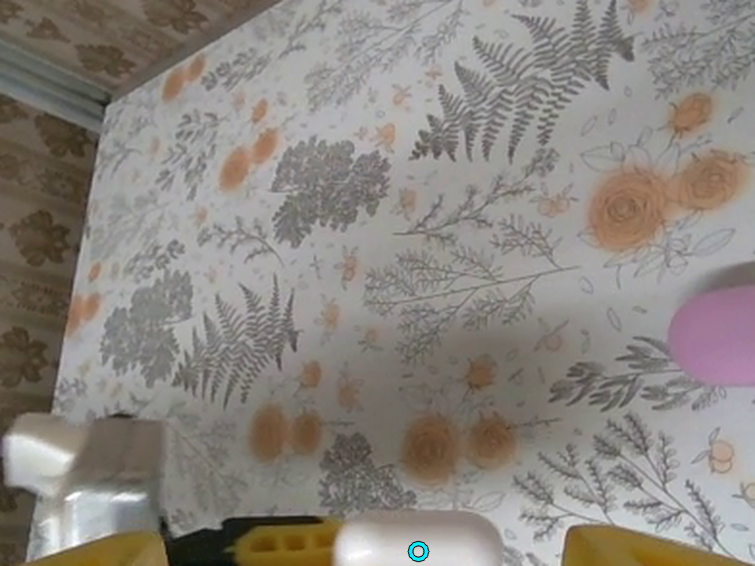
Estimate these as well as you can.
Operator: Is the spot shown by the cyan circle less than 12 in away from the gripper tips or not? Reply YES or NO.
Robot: YES.
